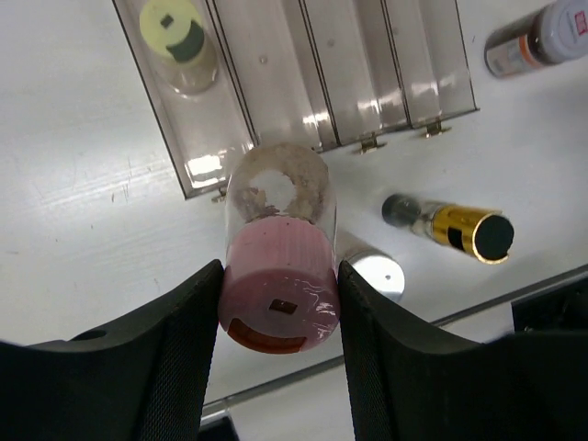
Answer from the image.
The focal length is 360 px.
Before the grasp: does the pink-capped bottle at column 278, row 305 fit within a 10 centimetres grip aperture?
Yes.
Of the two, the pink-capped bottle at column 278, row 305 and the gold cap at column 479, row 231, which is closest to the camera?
It looks like the pink-capped bottle is nearer.
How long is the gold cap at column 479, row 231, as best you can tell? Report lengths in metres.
Around 0.065 metres, longest side.
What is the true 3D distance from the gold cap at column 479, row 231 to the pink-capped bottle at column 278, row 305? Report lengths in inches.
The distance is about 8.4 inches.
